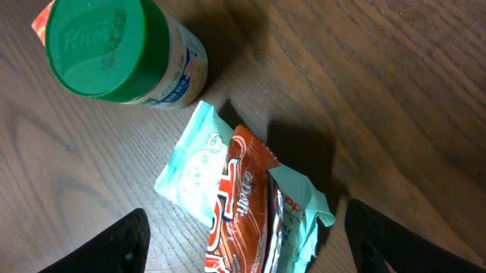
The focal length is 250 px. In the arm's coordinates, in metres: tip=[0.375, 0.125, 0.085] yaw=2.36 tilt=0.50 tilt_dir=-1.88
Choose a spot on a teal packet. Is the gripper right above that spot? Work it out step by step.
Teal packet: pixel (186, 184)
Spot straight below the gripper: (258, 201)
Error right in the image ≈ -0.062 m
Error up in the image ≈ 0.000 m
Image right, in the arm's axes = (cos(yaw), sin(yaw)) = (cos(2.36), sin(2.36)) = (-0.710, 0.704)
Image up, in the arm's axes = (-sin(yaw), cos(yaw)) = (-0.704, -0.710)
Move = error right × image right + error up × image up = -0.062 × (-0.710, 0.704) + 0.000 × (-0.704, -0.710) = (0.044, -0.044) m
Target = tip + move = (0.375, 0.125) + (0.044, -0.044) = (0.419, 0.081) m
Distance to move = √(0.044² + (-0.044)²) = 0.062 m
Lined up (within 0.02 m)? 0.062 ≥ 0.02, so no
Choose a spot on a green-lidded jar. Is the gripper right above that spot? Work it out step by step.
Green-lidded jar: pixel (127, 57)
Spot straight below the gripper: (258, 201)
Error right in the image ≈ -0.061 m
Error up in the image ≈ 0.074 m
Image right, in the arm's axes = (cos(yaw), sin(yaw)) = (cos(2.36), sin(2.36)) = (-0.710, 0.704)
Image up, in the arm's axes = (-sin(yaw), cos(yaw)) = (-0.704, -0.710)
Move = error right × image right + error up × image up = -0.061 × (-0.710, 0.704) + 0.074 × (-0.704, -0.710) = (-0.009, -0.095) m
Target = tip + move = (0.375, 0.125) + (-0.009, -0.095) = (0.366, 0.030) m
Distance to move = √((-0.009)² + (-0.095)²) = 0.095 m
Lined up (within 0.02 m)? 0.095 ≥ 0.02, so no
